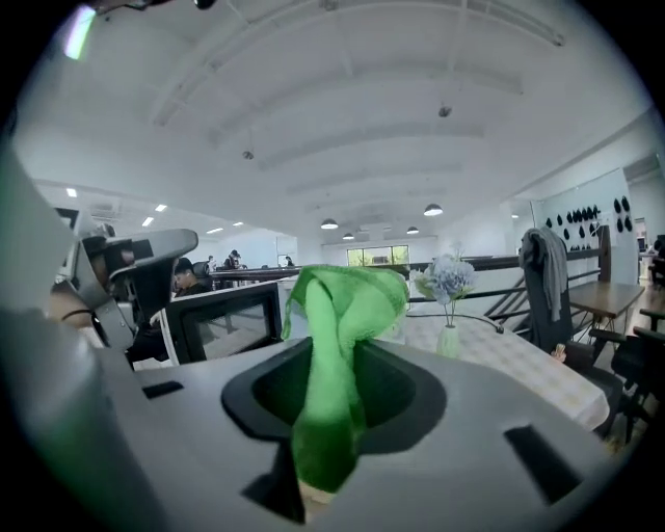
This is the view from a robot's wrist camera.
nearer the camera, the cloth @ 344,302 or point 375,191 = The cloth @ 344,302.
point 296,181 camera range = 4.17 m.
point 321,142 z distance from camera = 2.90 m.
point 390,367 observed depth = 0.07 m.
